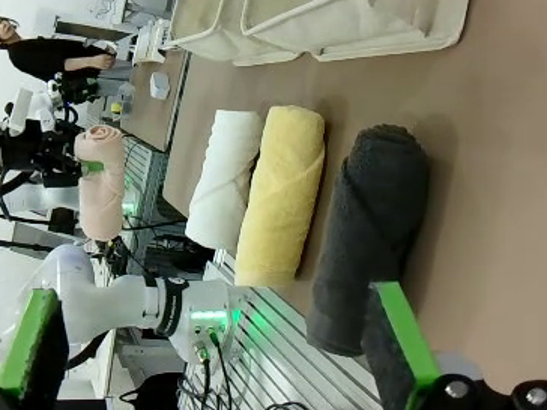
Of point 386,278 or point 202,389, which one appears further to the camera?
point 202,389

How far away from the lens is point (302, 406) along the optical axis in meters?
0.870

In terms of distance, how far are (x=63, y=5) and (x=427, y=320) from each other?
15.277ft

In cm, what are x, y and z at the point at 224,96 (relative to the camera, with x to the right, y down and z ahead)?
(-9.2, -20.5, 102.0)

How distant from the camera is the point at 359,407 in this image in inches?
29.37

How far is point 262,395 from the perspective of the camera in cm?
99.3

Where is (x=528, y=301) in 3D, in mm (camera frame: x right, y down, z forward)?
(191, 75, 376)

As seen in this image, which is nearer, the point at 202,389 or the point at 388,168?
the point at 388,168

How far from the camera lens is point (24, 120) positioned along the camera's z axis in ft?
2.681

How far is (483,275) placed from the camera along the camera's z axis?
0.422m

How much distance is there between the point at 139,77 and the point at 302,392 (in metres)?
2.138

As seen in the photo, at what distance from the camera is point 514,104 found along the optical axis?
0.414 m

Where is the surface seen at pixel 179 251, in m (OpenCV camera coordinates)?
(-0.418, 0.212, 2.415)

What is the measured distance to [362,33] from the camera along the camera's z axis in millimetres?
508

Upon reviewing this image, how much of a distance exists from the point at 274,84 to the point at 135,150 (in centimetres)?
175.5

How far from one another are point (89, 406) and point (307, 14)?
4.127 ft

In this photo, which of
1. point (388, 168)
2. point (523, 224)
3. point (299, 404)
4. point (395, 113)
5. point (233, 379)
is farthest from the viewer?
point (233, 379)

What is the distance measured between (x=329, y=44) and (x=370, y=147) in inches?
7.14

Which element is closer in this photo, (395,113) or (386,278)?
(386,278)

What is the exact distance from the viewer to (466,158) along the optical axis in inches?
18.02

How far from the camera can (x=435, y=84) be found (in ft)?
1.654

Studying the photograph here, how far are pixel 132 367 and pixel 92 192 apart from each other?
1.648 metres

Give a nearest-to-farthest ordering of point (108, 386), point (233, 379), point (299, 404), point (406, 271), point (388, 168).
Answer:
point (388, 168) < point (406, 271) < point (299, 404) < point (233, 379) < point (108, 386)
